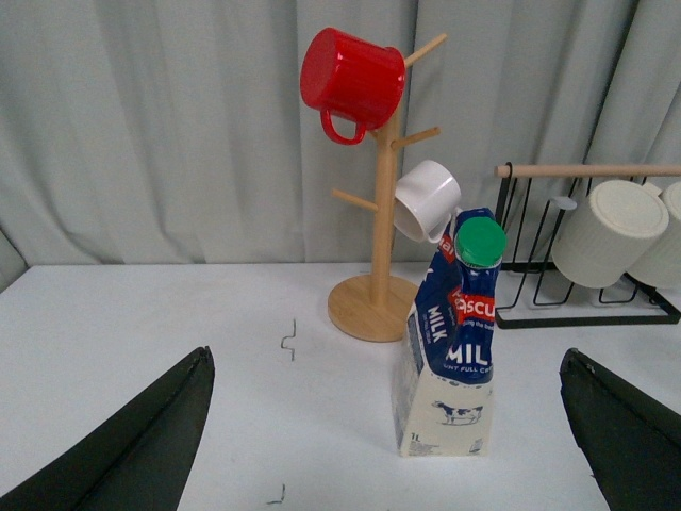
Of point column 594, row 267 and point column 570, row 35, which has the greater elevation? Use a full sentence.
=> The one that's higher is point column 570, row 35.
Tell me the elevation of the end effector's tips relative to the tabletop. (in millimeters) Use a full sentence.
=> The tool tip's height over the tabletop is 254 mm.
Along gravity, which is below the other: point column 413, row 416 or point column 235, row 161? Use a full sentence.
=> Of point column 413, row 416 and point column 235, row 161, point column 413, row 416 is lower.
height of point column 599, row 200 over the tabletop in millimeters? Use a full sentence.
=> Measured up from the tabletop, point column 599, row 200 is at 161 mm.
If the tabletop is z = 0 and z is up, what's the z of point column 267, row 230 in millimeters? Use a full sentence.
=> Relative to the tabletop, the height of point column 267, row 230 is 66 mm.
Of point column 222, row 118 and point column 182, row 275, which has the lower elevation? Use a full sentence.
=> The one that's lower is point column 182, row 275.
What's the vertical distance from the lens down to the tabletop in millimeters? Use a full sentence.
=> The camera is 324 mm above the tabletop.
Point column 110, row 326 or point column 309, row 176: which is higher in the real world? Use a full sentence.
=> The one that's higher is point column 309, row 176.
